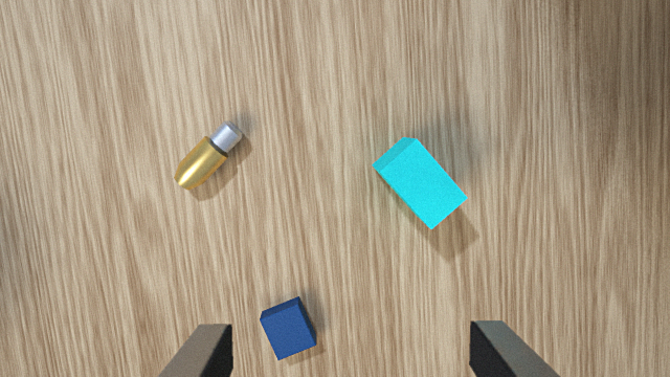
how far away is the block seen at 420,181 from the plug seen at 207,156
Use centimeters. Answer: It comes to 10.3 centimeters.
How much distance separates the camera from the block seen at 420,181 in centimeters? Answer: I'd estimate 20.8 centimeters.
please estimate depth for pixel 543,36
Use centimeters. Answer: Its depth is about 23.5 centimeters.
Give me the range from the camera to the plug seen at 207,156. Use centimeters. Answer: About 22.3 centimeters.
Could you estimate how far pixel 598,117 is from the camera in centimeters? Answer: About 24.1 centimeters from the camera.
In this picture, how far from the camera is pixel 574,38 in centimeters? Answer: Roughly 23.6 centimeters.
